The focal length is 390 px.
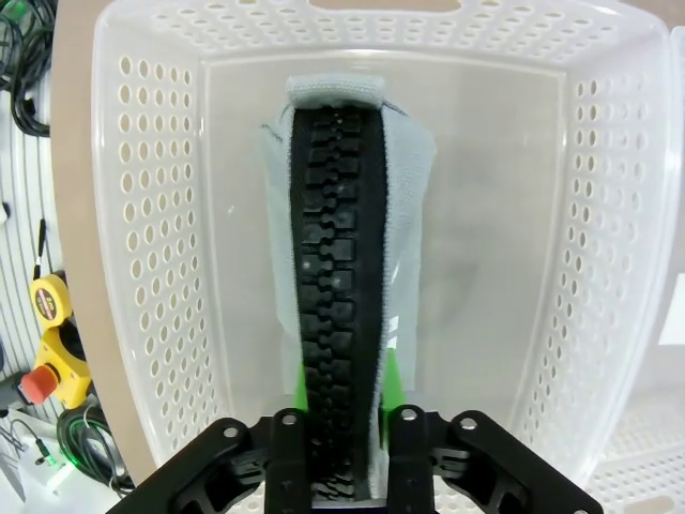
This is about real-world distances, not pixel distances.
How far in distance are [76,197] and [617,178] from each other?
299mm

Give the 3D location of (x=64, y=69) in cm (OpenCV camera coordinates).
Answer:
(-18.2, -12.7, 18.4)

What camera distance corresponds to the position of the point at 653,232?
11.4 cm

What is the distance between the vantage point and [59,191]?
209 millimetres

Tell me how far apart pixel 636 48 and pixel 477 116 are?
8.6 cm

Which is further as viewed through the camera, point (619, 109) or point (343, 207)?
point (619, 109)

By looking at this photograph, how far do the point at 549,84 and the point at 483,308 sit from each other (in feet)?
0.41

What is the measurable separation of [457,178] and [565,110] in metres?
0.07

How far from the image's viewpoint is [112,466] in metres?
0.45

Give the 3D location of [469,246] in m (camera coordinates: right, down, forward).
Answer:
(0.064, -0.009, 0.191)

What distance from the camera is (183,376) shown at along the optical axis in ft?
0.61

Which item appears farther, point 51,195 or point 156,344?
point 51,195

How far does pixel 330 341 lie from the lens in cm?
9.2

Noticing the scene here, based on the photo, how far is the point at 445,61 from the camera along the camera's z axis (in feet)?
0.54

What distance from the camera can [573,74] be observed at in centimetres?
15.3

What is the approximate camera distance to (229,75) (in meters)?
0.18

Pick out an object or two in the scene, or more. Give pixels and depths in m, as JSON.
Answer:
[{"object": "grey pouch", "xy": [348, 214], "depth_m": 0.086}, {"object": "black strap", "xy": [334, 269], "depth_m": 0.087}]

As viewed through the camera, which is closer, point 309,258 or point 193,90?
point 309,258
